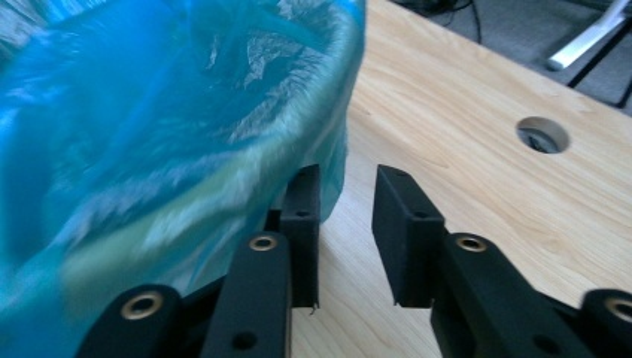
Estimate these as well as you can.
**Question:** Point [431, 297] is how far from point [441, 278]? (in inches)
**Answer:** I'd say 0.3 inches.

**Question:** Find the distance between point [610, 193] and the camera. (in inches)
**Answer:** I'd estimate 11.2 inches.

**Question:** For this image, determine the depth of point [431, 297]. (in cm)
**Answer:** Roughly 7.7 centimeters from the viewpoint.

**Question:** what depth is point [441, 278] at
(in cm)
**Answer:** About 7.2 centimeters from the camera.

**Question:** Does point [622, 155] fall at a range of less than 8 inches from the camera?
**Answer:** No

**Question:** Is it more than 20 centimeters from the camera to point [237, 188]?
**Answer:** No

